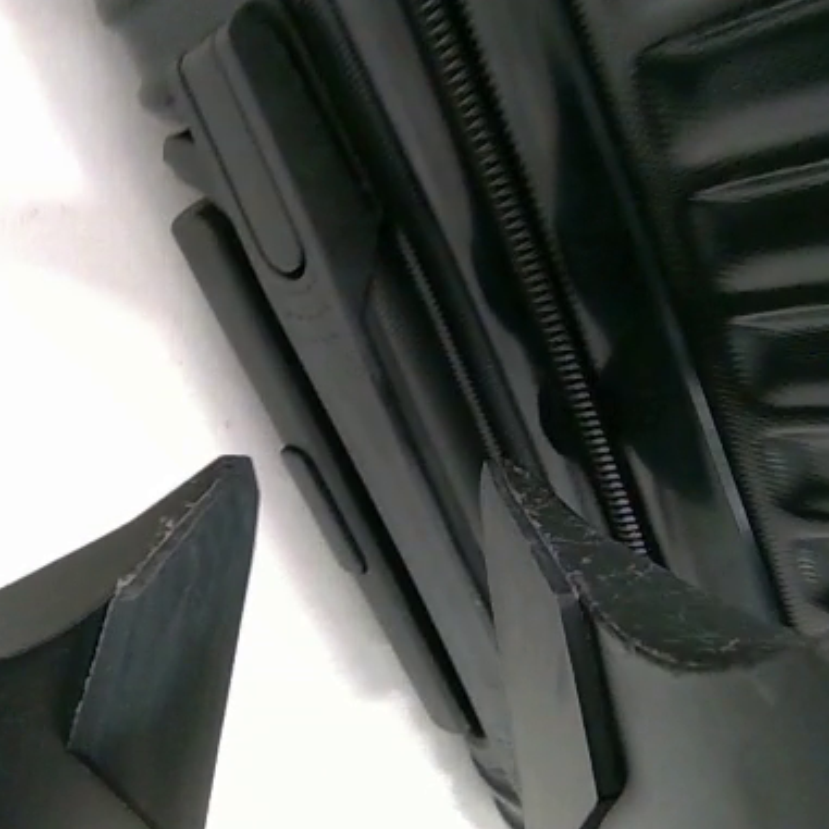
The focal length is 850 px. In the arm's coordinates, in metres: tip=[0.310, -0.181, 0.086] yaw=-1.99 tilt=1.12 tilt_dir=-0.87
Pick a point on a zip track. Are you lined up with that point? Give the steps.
Zip track: at (503, 225)
Spot straight below the gripper: (154, 460)
Offset right in the image ≈ 0.007 m
Offset up in the image ≈ 0.040 m
Image right, in the arm's axes = (cos(yaw), sin(yaw)) = (cos(-1.99), sin(-1.99)) = (-0.407, -0.913)
Image up, in the arm's axes = (-sin(yaw), cos(yaw)) = (0.913, -0.407)
Move = offset right * image right + offset up * image up = 0.007 * (-0.407, -0.913) + 0.040 * (0.913, -0.407) = (0.034, -0.023) m
New position = tip + move = (0.310, -0.181) + (0.034, -0.023) = (0.344, -0.204) m
Distance to move = sqrt(0.034^2 + (-0.023)^2) = 0.041 m
Lined up (within 0.02 m)? 0.041 >= 0.02, so no
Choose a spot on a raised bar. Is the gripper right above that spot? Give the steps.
Raised bar: at (327, 349)
Spot straight below the gripper: (154, 460)
Offset right in the image ≈ 0.002 m
Offset up in the image ≈ 0.023 m
Image right, in the arm's axes = (cos(yaw), sin(yaw)) = (cos(-1.99), sin(-1.99)) = (-0.407, -0.913)
Image up, in the arm's axes = (-sin(yaw), cos(yaw)) = (0.913, -0.407)
Move = offset right * image right + offset up * image up = 0.002 * (-0.407, -0.913) + 0.023 * (0.913, -0.407) = (0.020, -0.011) m
New position = tip + move = (0.310, -0.181) + (0.020, -0.011) = (0.330, -0.192) m
Distance to move = sqrt(0.020^2 + (-0.011)^2) = 0.023 m
Lined up (within 0.02 m)? 0.023 >= 0.02, so no
